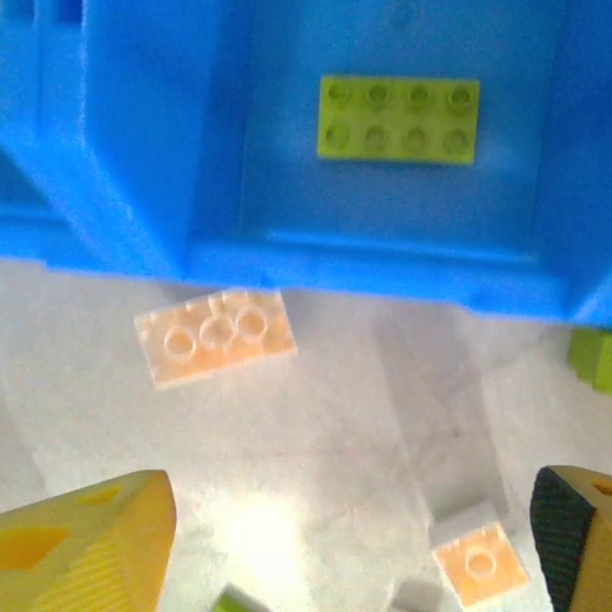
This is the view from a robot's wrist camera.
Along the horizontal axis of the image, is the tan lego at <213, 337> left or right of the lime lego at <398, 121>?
left
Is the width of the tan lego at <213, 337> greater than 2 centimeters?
yes
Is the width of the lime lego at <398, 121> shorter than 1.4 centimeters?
no
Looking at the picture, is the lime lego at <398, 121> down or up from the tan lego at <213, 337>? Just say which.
up
